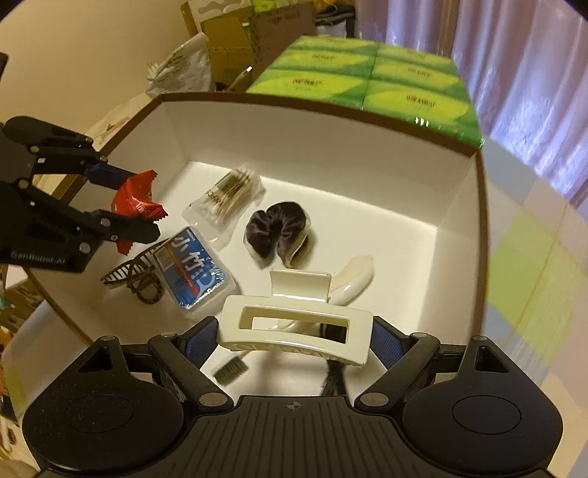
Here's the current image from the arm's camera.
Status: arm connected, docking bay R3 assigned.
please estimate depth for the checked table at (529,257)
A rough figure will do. Around 0.25 meters.
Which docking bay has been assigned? The assigned docking bay is R3.
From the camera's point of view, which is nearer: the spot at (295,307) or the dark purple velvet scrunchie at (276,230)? The nearer one is the spot at (295,307).
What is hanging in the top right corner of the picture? It is a pale, sheer-looking curtain.
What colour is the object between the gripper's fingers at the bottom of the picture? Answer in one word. Cream
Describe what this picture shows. Two black robot grippers are working over a white open box with a brown rim that holds several small items, with green packs behind it and a pastel checked surface to the right.
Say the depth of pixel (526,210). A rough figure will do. I'd say 0.28 meters.
